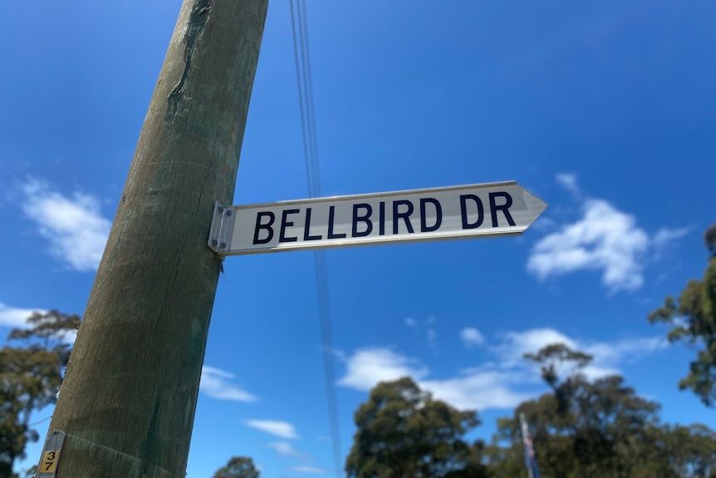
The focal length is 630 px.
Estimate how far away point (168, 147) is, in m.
1.596
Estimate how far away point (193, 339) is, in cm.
142.2
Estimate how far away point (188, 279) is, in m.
1.460
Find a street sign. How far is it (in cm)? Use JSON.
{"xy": [373, 219], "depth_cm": 178.6}
